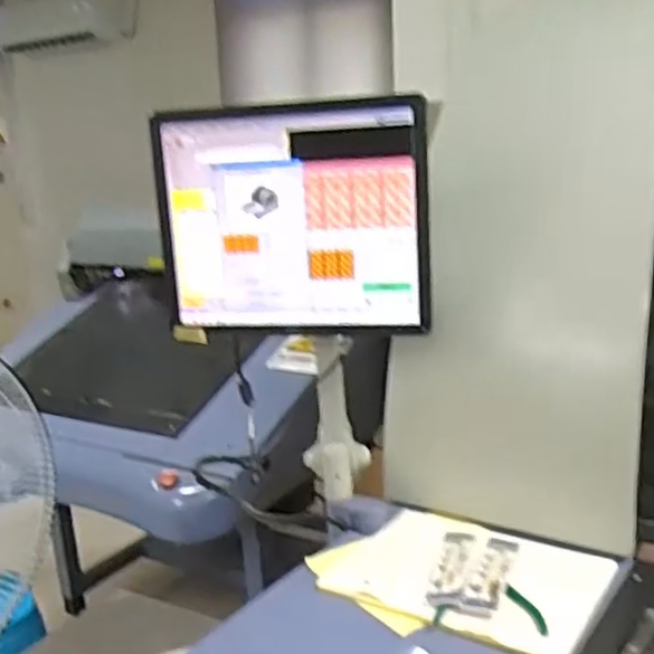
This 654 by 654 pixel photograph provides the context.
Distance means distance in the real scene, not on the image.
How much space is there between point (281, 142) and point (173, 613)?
861mm

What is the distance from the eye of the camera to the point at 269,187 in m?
1.02

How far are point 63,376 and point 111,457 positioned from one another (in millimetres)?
666

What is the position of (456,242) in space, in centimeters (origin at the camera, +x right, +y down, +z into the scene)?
(18.2, -11.9, 107.7)

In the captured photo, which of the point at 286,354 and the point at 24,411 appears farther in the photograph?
the point at 286,354

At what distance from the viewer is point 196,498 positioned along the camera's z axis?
169.0 centimetres

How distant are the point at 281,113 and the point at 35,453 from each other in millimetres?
567

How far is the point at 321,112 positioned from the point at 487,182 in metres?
0.24

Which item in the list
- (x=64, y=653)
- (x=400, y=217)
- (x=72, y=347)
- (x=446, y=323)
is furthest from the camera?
(x=72, y=347)

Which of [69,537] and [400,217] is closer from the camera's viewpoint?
[400,217]

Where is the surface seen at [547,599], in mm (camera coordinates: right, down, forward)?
(256, 317, 867)

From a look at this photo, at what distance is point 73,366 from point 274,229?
4.947 ft

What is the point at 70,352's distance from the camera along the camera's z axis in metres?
2.31

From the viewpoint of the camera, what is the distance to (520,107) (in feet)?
3.33

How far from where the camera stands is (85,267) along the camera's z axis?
8.157 ft

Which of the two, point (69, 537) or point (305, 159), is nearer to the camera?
point (305, 159)

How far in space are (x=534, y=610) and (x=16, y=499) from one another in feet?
2.25

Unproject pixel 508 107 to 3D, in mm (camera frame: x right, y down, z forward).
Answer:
(239, -287, 1020)

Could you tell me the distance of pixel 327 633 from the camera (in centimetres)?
85.9

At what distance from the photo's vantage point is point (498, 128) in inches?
40.39

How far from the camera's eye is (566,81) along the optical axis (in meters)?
0.99

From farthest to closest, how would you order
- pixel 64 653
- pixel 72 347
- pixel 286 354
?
pixel 72 347 > pixel 286 354 > pixel 64 653

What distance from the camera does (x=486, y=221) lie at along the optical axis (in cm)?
105.5
